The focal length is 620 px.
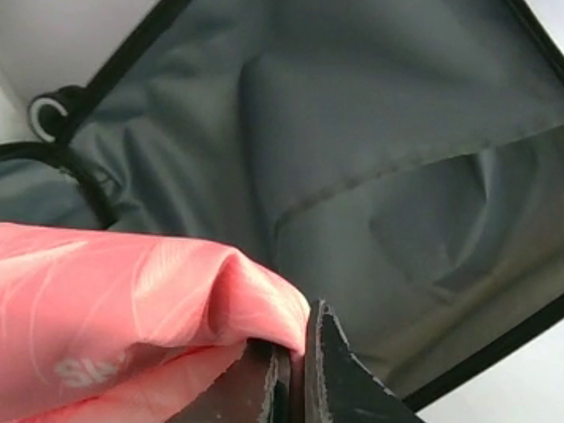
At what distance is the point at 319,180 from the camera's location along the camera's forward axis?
1.817 feet

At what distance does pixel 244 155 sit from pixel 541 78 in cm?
27.8

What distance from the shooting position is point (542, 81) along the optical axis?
48.2 cm

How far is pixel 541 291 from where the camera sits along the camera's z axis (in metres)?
0.55

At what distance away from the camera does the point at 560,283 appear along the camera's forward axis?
0.54 m

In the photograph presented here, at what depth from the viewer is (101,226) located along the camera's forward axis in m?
0.56

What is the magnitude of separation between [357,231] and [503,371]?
0.757ft

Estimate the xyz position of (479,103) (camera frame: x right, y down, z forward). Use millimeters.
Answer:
(163, -89, 510)

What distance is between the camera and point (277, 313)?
0.12 m

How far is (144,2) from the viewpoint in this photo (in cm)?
65.3

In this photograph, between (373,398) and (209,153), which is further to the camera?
(209,153)

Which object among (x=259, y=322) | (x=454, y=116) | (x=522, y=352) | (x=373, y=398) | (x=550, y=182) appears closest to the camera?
(x=373, y=398)

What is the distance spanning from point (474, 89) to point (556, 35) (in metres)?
0.11

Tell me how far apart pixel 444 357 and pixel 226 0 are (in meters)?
0.38

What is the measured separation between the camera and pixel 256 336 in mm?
120

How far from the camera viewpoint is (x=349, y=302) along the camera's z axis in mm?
629

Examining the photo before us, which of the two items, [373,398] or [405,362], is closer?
[373,398]

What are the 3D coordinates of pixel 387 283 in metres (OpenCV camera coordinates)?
(0.106, 0.072, 0.614)

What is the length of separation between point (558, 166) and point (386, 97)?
0.584 feet

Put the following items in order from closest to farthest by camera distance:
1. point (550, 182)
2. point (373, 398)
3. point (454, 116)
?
point (373, 398), point (454, 116), point (550, 182)

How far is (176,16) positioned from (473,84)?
25.4 cm

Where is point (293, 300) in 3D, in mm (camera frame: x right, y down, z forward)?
(2, 19, 131)
